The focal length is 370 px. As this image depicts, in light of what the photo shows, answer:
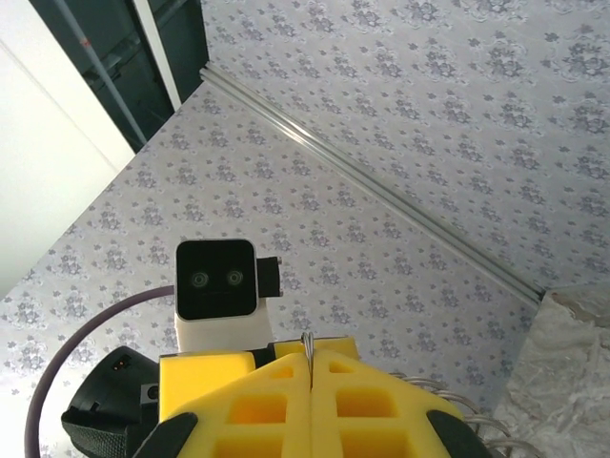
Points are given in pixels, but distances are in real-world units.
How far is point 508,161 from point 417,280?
34.6cm

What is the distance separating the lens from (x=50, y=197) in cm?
235.1

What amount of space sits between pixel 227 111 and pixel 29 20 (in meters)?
1.439

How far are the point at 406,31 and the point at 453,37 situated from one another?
67mm

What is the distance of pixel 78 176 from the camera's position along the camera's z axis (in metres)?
2.492

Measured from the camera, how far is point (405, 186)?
0.846 meters

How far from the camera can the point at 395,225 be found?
881mm

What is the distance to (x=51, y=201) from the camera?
2.380 m

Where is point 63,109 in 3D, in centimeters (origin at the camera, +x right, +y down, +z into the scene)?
(-136.9, -67.7, 207.7)

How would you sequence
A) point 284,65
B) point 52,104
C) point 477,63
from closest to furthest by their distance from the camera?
point 477,63 < point 284,65 < point 52,104

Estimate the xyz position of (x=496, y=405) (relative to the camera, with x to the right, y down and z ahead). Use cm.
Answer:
(41.7, 38.5, 81.0)

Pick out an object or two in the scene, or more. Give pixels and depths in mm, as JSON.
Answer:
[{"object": "white panel", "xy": [48, 143], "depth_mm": 2107}]

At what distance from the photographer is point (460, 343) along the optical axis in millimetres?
832

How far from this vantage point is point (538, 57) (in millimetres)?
443

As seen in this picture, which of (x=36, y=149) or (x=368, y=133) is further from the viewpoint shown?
(x=36, y=149)

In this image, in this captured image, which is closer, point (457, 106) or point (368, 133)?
point (457, 106)

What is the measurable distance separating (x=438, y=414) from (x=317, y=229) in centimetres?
79.2

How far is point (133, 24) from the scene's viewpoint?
91.83 inches
